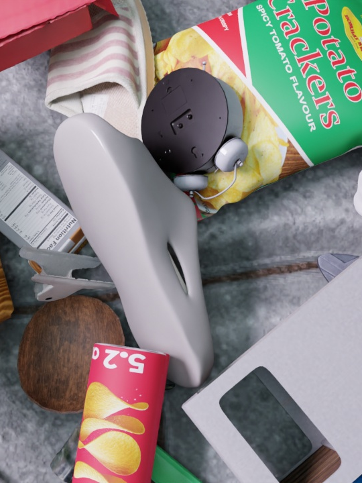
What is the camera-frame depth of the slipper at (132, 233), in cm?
55.7
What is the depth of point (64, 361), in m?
0.58
